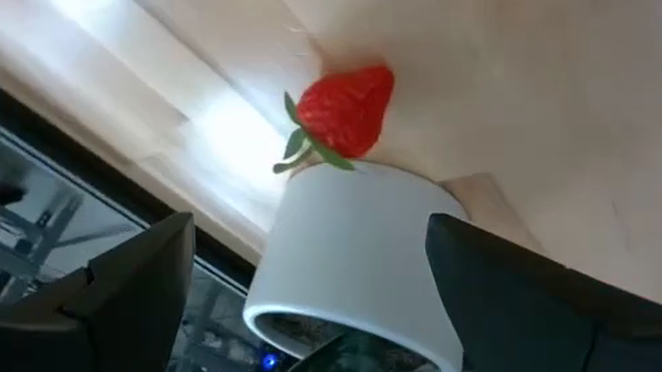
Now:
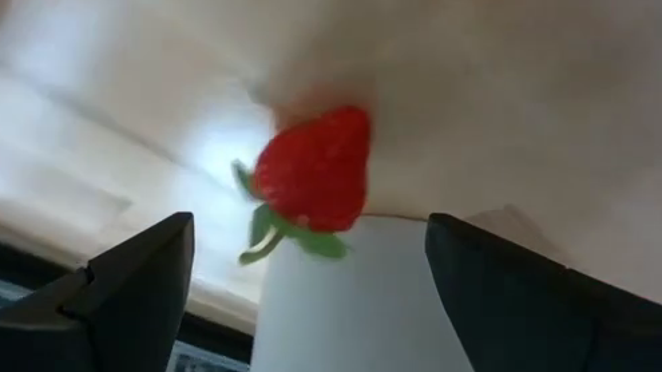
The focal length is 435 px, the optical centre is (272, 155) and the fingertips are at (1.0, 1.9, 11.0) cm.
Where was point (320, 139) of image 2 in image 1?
[354, 86]
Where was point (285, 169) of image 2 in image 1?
[324, 103]
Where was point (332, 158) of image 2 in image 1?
[361, 101]
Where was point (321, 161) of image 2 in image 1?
[352, 101]
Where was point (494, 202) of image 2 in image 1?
[474, 166]
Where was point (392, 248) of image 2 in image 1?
[389, 192]
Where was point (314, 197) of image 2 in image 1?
[342, 127]
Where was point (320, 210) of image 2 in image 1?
[344, 138]
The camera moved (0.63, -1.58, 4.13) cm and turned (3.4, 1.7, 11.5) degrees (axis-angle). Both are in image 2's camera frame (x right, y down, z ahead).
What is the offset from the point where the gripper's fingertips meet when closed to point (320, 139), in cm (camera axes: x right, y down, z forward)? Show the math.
Same point in image 1: (354, 86)
Lens distortion: small
Without the rotation = (354, 86) rotated by (-3.4, -1.7, -11.5) degrees = (328, 99)
Disparity in y = 99 − 139 = -40 px
Pixels from centre = 99 − 155 = -56 px
Depth = (focal length × move down − pixels from centre × move ahead) / disparity = (435 × (-1.58) − (-56) × 4.13) / (-40) = (-687.3 − (-231.28)) / (-40) = -456.02 / (-40) = 11.4 cm
Right of the camera = (x − centre x) × depth / focal length = (320 − 272) × 11.4 / 435 = 1.3 cm
Down from the camera = (y − centre y) × depth / focal length = (139 − 155) × 11.4 / 435 = -0.4 cm
Offset = (right, down, depth) − fingertips = (1.3, -0.4, 11.4) − (1.0, 1.9, 11.0) = (0.3, -2.3, 0.4) cm
Is that point where the fingertips would close? no
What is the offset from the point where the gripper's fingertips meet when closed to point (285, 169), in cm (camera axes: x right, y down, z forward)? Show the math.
Same point in image 1: (324, 103)
Lens distortion: small
Without the rotation = (324, 103) rotated by (-3.4, -1.7, -11.5) degrees = (302, 121)
Disparity in y = 121 − 169 = -48 px
Pixels from centre = 121 − 155 = -34 px
Depth = (focal length × move down − pixels from centre × move ahead) / disparity = (435 × (-1.58) − (-34) × 4.13) / (-48) = (-687.3 − (-140.42)) / (-48) = -546.88 / (-48) = 11.4 cm
Right of the camera = (x − centre x) × depth / focal length = (285 − 272) × 11.4 / 435 = 0.3 cm
Down from the camera = (y − centre y) × depth / focal length = (169 − 155) × 11.4 / 435 = 0.4 cm
Offset = (right, down, depth) − fingertips = (0.3, 0.4, 11.4) − (1.0, 1.9, 11.0) = (-0.7, -1.5, 0.4) cm
Is that point where the fingertips would close? maybe
